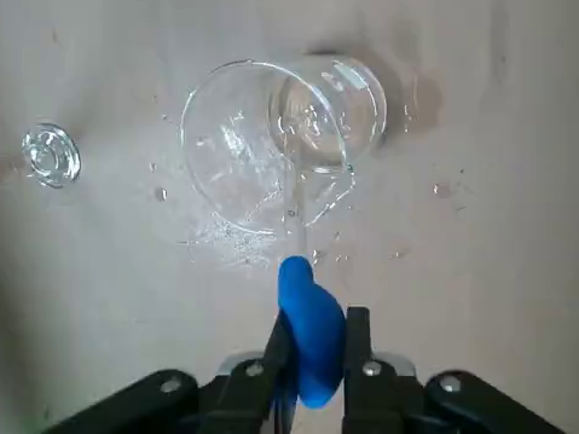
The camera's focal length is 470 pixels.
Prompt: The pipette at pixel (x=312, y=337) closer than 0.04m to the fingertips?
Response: yes

